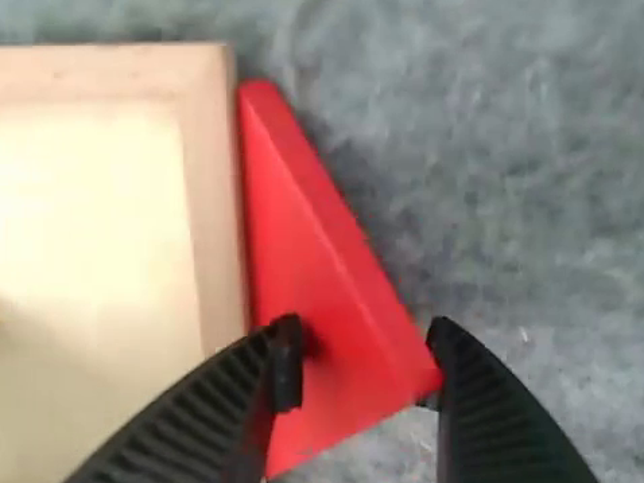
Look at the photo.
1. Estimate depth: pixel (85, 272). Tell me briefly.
Approximately 14.5 centimetres.
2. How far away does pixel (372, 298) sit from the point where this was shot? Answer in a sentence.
The camera is 10.8 centimetres from pixel (372, 298).
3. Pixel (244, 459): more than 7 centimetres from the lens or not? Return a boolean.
true
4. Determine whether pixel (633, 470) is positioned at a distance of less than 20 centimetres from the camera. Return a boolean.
true
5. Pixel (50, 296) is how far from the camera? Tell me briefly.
Approximately 14.8 centimetres.
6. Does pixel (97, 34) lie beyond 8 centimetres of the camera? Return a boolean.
true
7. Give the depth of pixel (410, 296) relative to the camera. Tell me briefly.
Looks like 13.9 centimetres.
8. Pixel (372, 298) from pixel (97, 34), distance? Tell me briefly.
Looks like 7.8 centimetres.
